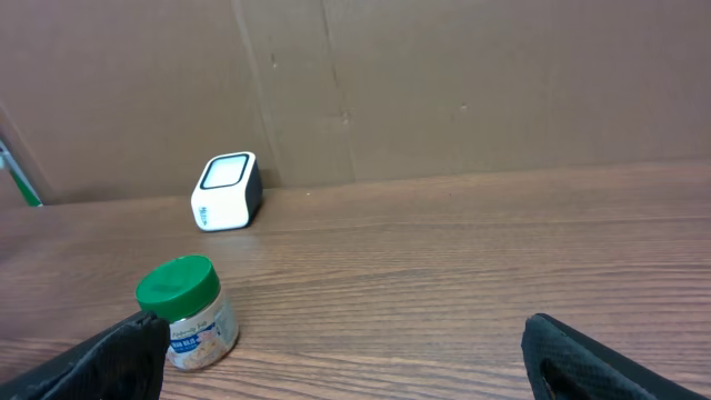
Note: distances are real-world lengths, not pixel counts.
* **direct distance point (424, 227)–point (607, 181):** 272 mm
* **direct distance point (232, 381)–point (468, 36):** 519 mm
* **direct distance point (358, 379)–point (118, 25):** 702 mm
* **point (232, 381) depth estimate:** 308 mm
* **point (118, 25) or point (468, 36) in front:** point (468, 36)
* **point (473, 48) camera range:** 521 mm
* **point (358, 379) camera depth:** 291 mm
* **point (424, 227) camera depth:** 479 mm
